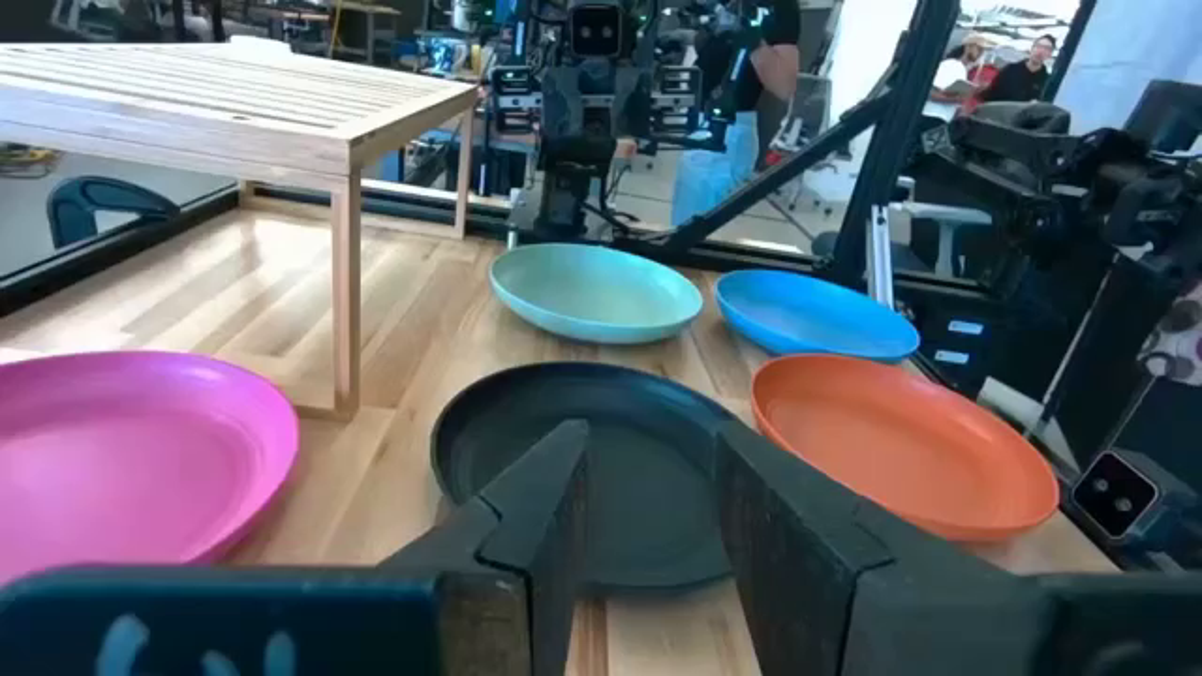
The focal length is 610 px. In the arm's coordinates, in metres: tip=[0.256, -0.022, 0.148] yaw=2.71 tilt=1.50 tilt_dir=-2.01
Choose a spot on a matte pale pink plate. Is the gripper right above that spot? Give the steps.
Matte pale pink plate: at (147, 434)
Going straight down, the gripper lands: below the picture
Error right in the picture ≈ -0.238 m
Error up in the picture ≈ 0.182 m
Picture right, in the arm's axes = (cos(yaw), sin(yaw)) = (cos(2.71), sin(2.71)) = (-0.908, 0.418)
Picture up, in the arm's axes = (-sin(yaw), cos(yaw)) = (-0.418, -0.908)
Move = error right × picture right + error up × picture up = -0.238 × (-0.908, 0.418) + 0.182 × (-0.418, -0.908) = (0.140, -0.265) m
Goal = tip + move = (0.256, -0.022) + (0.140, -0.265) = (0.396, -0.287) m
Distance to move = √(0.140² + (-0.265)²) = 0.300 m
Lined up (within 0.02 m)? 0.300 ≥ 0.02, so no
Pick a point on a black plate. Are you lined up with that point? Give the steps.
Black plate: at (652, 421)
Going straight down, the gripper lands: below the picture
Error right in the picture ≈ 0.044 m
Error up in the picture ≈ 0.263 m
Picture right, in the arm's axes = (cos(yaw), sin(yaw)) = (cos(2.71), sin(2.71)) = (-0.908, 0.418)
Picture up, in the arm's axes = (-sin(yaw), cos(yaw)) = (-0.418, -0.908)
Move = error right × picture right + error up × picture up = 0.044 × (-0.908, 0.418) + 0.263 × (-0.418, -0.908) = (-0.150, -0.220) m
Goal = tip + move = (0.256, -0.022) + (-0.150, -0.220) = (0.106, -0.242) m
Distance to move = √((-0.150)² + (-0.220)²) = 0.266 m
Lined up (within 0.02 m)? 0.266 ≥ 0.02, so no
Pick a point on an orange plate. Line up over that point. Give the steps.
Orange plate: at (887, 430)
Going straight down, the gripper lands: below the picture
Error right in the picture ≈ 0.227 m
Error up in the picture ≈ 0.299 m
Picture right, in the arm's axes = (cos(yaw), sin(yaw)) = (cos(2.71), sin(2.71)) = (-0.908, 0.418)
Picture up, in the arm's axes = (-sin(yaw), cos(yaw)) = (-0.418, -0.908)
Move = error right × picture right + error up × picture up = 0.227 × (-0.908, 0.418) + 0.299 × (-0.418, -0.908) = (-0.331, -0.177) m
Goal = tip + move = (0.256, -0.022) + (-0.331, -0.177) = (-0.075, -0.199) m
Distance to move = √((-0.331)² + (-0.177)²) = 0.375 m
Lined up already (within 0.02 m)? 0.375 ≥ 0.02, so no
